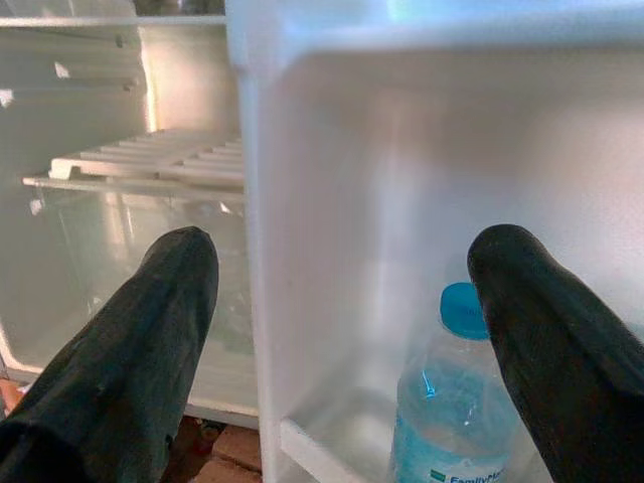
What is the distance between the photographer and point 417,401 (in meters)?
0.201

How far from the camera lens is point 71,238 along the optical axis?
0.562 m

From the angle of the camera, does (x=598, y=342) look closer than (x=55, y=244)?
Yes

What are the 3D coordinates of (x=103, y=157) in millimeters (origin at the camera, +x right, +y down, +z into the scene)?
(-252, -91, 471)

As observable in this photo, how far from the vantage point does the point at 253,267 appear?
20.0 cm

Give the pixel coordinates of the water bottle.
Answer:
(455, 418)

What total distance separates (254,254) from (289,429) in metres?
0.113

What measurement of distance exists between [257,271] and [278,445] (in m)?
0.117

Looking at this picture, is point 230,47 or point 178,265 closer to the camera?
point 178,265

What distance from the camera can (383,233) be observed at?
237 mm

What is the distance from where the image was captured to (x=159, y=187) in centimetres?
45.2

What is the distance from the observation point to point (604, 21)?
94 millimetres

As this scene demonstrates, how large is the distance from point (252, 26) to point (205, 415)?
0.437 meters

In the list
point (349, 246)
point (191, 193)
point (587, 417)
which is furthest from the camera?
point (191, 193)

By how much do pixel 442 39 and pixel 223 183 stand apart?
1.108 ft

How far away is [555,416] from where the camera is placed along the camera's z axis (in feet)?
0.221

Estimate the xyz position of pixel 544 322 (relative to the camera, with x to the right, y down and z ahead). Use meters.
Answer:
(0.040, 0.015, 0.070)

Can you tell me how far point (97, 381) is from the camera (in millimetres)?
56
